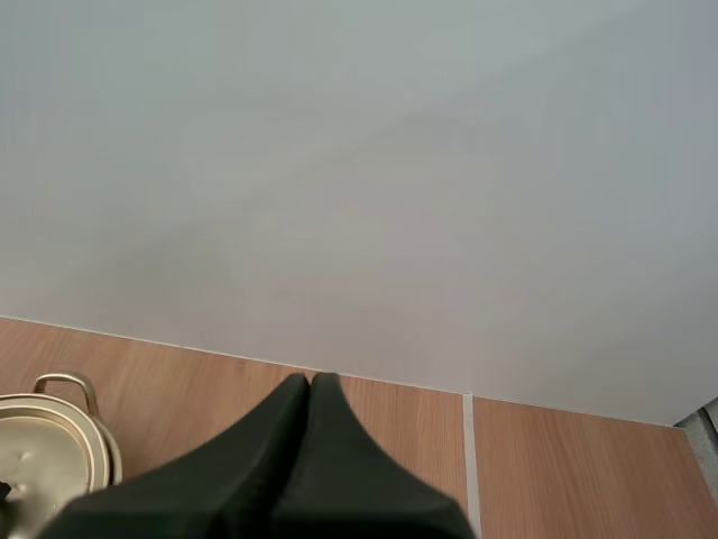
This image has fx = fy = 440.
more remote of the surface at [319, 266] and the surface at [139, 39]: surface at [319, 266]
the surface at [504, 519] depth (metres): 0.436
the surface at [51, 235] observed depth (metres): 0.411
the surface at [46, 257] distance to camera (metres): 0.436
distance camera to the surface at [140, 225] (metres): 0.386
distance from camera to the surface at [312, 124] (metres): 0.295
